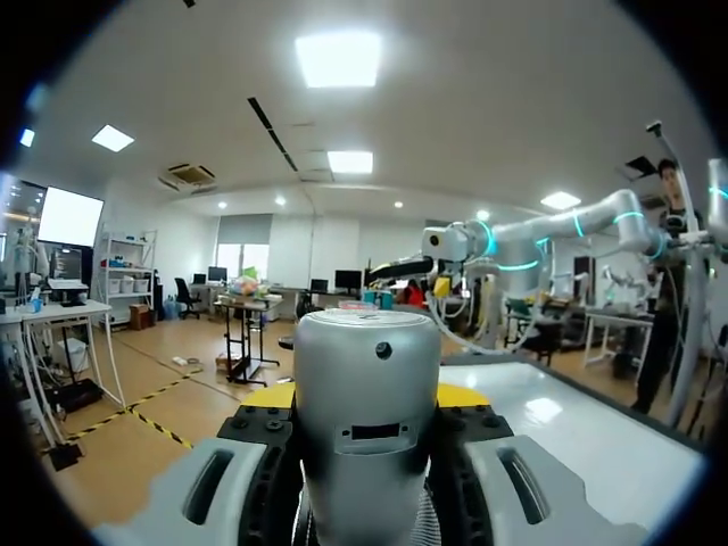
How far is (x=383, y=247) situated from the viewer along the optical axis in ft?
15.631

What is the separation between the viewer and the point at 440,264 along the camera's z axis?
0.466 metres

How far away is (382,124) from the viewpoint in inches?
85.42

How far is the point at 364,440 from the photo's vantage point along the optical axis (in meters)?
0.066

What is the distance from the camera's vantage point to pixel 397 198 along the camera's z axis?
13.820 ft

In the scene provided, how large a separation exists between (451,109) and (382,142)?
99.4 centimetres

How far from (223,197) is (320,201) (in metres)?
1.951

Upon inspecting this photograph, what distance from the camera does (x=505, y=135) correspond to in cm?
199.3

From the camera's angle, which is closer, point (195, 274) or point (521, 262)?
point (521, 262)

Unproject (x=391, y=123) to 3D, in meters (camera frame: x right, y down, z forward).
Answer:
(0.234, -1.671, 2.142)

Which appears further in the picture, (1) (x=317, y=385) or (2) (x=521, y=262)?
(2) (x=521, y=262)

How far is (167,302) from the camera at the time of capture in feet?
11.665

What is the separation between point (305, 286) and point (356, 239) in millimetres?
1376

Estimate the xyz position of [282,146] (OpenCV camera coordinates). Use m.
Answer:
(-1.097, -1.710, 2.553)

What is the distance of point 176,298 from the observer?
12.524 ft

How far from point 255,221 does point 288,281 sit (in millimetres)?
1530

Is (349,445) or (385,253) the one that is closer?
(349,445)

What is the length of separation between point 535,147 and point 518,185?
4.027 ft

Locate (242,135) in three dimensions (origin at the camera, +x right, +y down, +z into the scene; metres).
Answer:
(-1.491, -1.715, 2.163)

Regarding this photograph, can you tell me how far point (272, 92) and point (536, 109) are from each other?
244.6 centimetres

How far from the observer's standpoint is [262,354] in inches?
98.30

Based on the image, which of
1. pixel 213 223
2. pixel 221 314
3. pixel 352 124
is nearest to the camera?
pixel 352 124

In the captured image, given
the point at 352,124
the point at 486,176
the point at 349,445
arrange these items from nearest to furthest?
the point at 349,445 < the point at 352,124 < the point at 486,176
